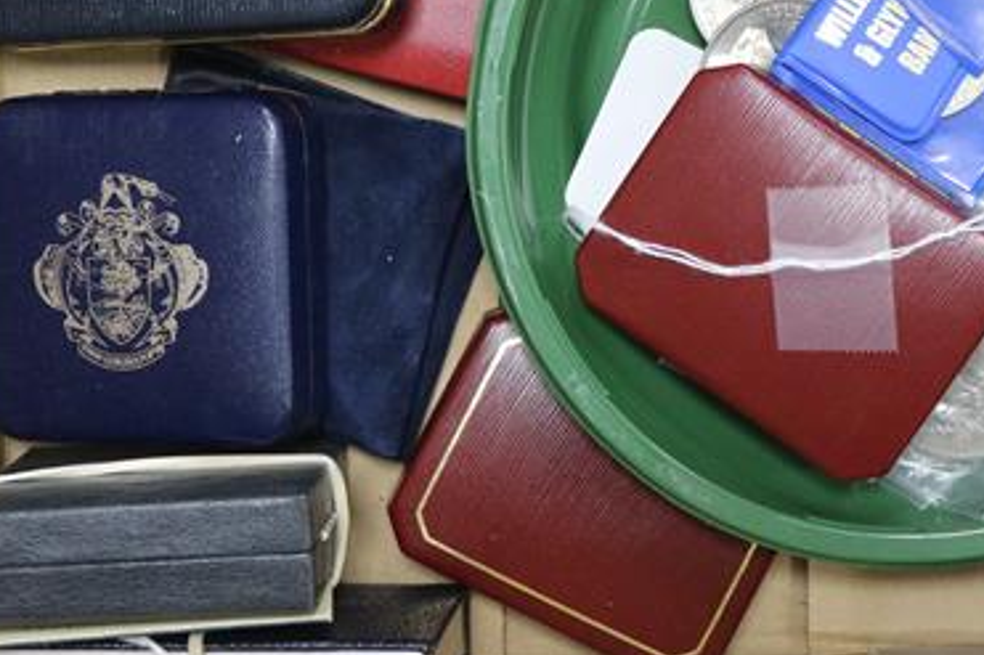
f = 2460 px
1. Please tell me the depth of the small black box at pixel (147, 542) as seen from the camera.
It's roughly 50.7 cm from the lens.
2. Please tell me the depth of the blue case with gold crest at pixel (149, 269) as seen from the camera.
It's roughly 53.3 cm from the lens.
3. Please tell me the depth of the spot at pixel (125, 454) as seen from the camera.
It's roughly 53.9 cm from the lens.
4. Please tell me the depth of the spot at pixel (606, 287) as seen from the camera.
It's roughly 50.2 cm from the lens.
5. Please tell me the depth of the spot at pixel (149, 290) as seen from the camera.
It's roughly 53.3 cm from the lens.
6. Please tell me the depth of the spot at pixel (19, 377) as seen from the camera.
It's roughly 53.9 cm from the lens.
